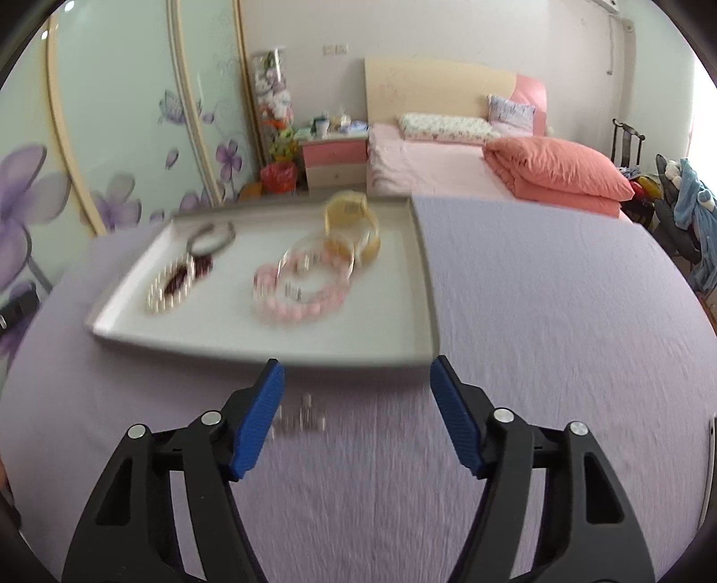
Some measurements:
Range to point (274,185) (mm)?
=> 1717
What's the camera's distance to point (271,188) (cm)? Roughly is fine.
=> 173
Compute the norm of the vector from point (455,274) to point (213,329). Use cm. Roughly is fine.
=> 22
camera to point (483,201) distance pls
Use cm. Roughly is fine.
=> 34
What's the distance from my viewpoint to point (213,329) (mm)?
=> 208
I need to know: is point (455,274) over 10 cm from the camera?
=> Yes
